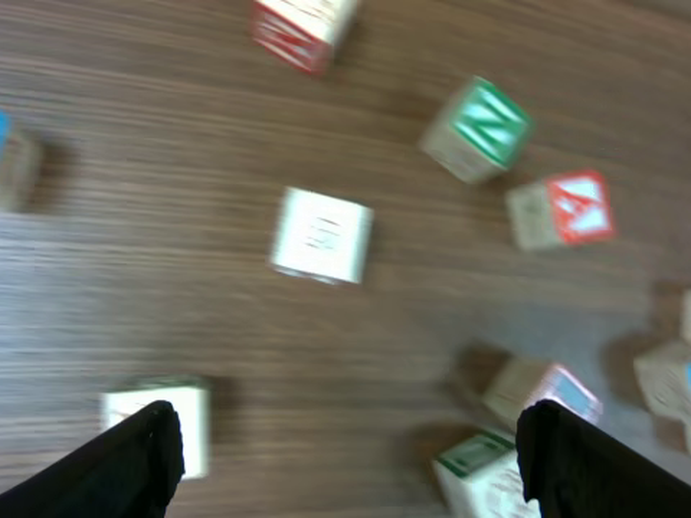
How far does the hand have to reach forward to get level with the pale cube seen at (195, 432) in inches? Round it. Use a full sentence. Projected onto the approach axis, the distance from the fingertips to the pale cube seen at (195, 432) comes to 2 in.
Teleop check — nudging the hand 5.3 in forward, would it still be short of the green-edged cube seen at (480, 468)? No.
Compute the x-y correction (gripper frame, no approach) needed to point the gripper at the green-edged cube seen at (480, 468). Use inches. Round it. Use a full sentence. You point straight at the green-edged cube seen at (480, 468) after moving 2 in to the right and 3 in down.
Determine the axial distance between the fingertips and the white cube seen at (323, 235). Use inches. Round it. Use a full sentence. Looking down the gripper's axis, the fingertips are behind the white cube seen at (323, 235) by 4 in.
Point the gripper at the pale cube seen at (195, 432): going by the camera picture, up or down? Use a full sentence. Judging by the wrist camera, the tool tip reaches alignment with the pale cube seen at (195, 432) by moving down.
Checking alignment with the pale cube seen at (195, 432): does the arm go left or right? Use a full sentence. The lateral correction needed for the pale cube seen at (195, 432) is to the left.
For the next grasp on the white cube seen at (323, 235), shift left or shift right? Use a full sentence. From the hand's current position, the white cube seen at (323, 235) is to the left.
